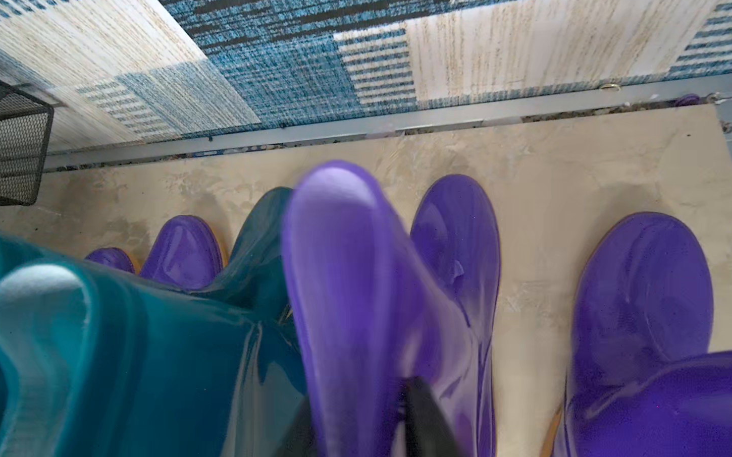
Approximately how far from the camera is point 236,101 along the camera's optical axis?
1.375 ft

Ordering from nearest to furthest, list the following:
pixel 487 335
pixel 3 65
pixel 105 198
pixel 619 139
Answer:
1. pixel 487 335
2. pixel 619 139
3. pixel 3 65
4. pixel 105 198

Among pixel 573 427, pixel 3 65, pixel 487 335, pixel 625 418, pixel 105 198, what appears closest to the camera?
pixel 625 418

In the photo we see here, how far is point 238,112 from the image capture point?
439mm

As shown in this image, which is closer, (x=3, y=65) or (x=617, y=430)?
(x=617, y=430)

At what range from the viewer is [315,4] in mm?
292

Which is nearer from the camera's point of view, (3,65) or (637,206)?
(637,206)

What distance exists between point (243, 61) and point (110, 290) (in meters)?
0.323

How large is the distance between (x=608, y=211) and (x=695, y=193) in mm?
72

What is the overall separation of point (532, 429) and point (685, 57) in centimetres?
35.6

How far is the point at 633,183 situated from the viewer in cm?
31.6

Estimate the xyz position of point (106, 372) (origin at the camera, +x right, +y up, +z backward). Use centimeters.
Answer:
(-7.0, -3.6, -9.5)

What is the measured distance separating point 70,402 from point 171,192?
1.379 ft

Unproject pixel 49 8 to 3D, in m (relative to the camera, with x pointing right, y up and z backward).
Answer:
(-0.294, 0.190, -0.306)

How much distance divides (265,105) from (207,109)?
0.260 ft

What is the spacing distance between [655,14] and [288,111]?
14.98 inches

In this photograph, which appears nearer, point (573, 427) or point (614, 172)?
point (573, 427)

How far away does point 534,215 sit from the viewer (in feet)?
1.088

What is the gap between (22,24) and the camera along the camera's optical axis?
323mm

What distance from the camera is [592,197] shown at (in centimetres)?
32.2

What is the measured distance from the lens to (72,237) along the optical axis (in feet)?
1.575

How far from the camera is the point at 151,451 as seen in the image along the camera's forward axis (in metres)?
0.109

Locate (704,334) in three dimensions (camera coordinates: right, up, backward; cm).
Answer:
(25.5, -7.4, -25.9)
